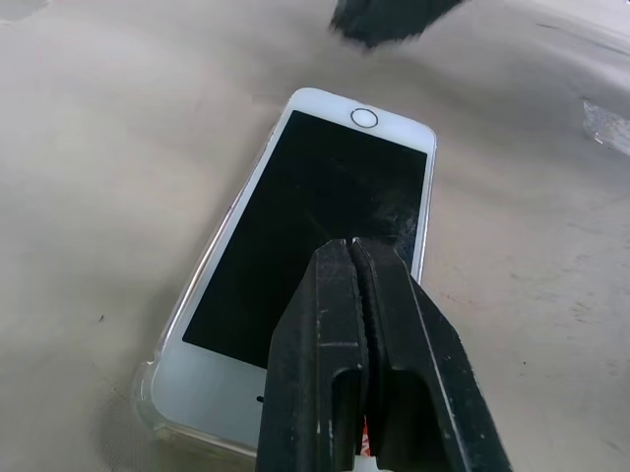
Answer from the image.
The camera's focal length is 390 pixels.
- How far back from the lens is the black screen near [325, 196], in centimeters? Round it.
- About 12 cm.
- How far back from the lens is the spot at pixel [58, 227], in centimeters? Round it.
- About 11 cm.
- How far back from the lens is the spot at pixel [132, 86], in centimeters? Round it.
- About 14 cm.
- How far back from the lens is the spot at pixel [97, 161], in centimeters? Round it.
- About 12 cm.
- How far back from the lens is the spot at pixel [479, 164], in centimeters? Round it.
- About 16 cm.
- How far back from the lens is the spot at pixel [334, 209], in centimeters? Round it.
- About 12 cm.
